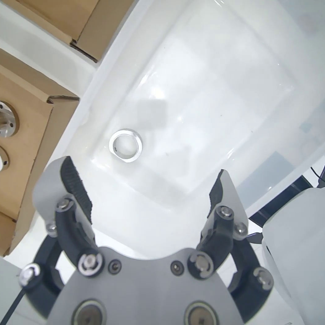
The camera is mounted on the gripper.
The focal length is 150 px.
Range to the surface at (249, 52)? Approximately 18.8 cm.
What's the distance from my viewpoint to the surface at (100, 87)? Looks like 19.3 cm.
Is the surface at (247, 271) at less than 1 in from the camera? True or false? false
